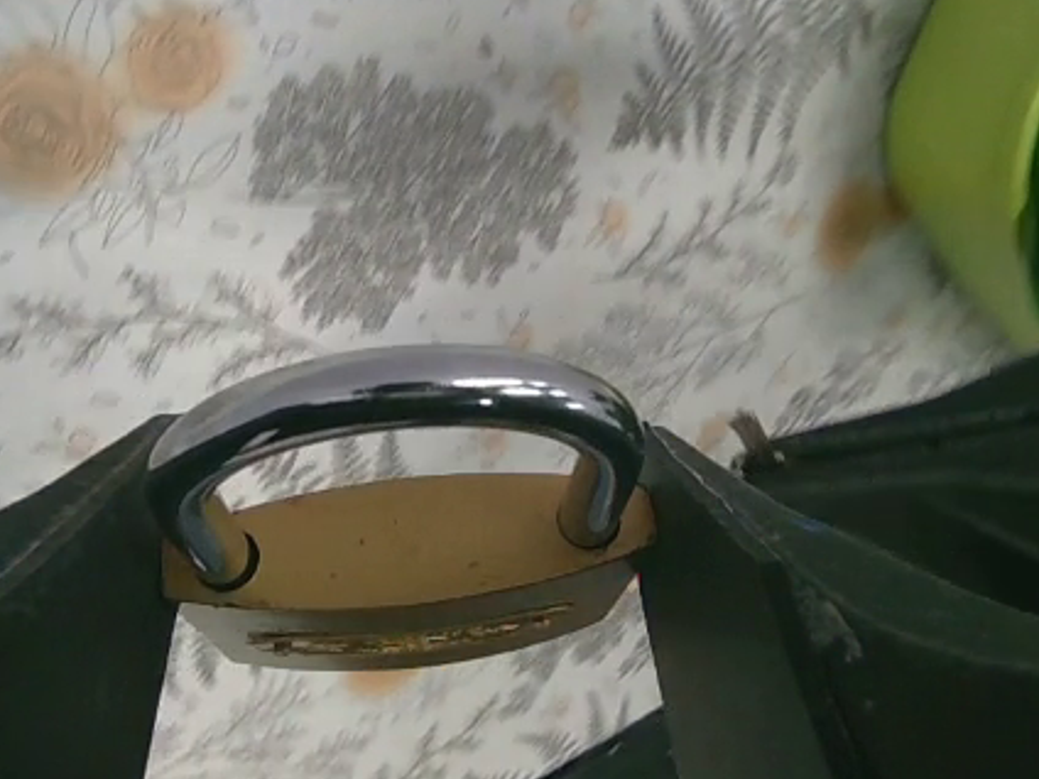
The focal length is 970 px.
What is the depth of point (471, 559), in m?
0.12
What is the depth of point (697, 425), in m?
0.44
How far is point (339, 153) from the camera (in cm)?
30.4
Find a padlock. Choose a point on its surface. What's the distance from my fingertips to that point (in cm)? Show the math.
Where the fingertips would meet: at (413, 443), depth ≈ 14.9 cm
Padlock: at (400, 574), depth ≈ 12.2 cm
Ahead = object depth - fingertip depth = 12.2 - 14.9 = -2.7 cm
Right of the fingertips ≈ -0.1 cm
Down from the fingertips ≈ 1.3 cm
Distance = sqrt(ahead^2 + right^2 + down^2) = sqrt((-2.7)^2 + (-0.1)^2 + 1.3^2) = 3.0 cm
